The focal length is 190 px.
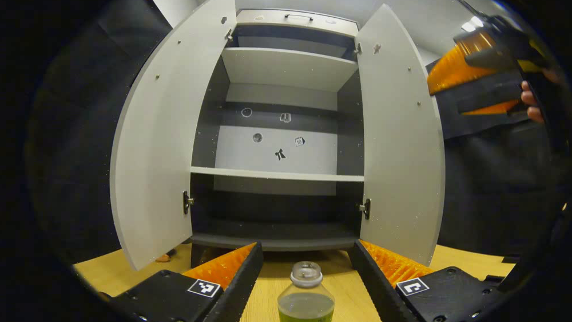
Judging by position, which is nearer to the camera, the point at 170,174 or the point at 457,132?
the point at 170,174

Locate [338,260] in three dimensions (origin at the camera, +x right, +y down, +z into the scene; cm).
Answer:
(16.4, 37.7, 50.5)

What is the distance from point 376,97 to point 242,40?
577mm

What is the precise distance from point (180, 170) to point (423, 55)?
2.956 metres

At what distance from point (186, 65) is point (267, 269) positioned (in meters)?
0.621

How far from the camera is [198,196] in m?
0.461

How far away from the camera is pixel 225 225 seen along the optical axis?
0.538 metres

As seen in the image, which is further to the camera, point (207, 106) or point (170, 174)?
point (207, 106)

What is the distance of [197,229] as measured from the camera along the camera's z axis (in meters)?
0.439

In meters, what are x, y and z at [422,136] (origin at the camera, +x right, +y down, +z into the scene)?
(0.231, -0.049, 0.245)

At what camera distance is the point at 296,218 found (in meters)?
0.667

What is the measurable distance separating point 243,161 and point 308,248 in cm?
42.7

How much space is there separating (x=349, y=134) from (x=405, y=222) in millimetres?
401

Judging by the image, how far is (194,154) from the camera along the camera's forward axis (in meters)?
0.453

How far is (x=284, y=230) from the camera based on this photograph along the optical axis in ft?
1.764

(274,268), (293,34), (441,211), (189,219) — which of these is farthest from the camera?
(293,34)

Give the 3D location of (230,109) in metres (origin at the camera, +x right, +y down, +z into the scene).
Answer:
(-0.225, -0.231, 0.678)

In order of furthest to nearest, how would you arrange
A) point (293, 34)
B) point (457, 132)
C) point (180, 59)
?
point (457, 132) > point (293, 34) > point (180, 59)

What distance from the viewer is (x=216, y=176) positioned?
2.074 feet

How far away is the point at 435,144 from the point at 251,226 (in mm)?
557

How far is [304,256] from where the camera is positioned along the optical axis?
1.788 ft

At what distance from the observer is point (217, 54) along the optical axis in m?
0.411

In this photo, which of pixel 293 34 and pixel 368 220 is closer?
pixel 368 220
